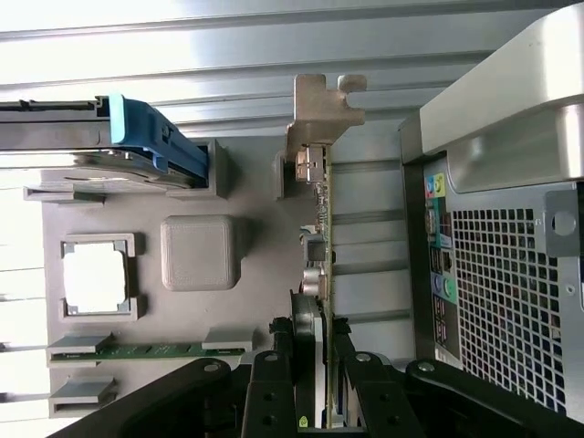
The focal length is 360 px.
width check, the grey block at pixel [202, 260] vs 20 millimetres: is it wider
Yes.
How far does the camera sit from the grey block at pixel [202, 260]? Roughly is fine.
About 136 millimetres.
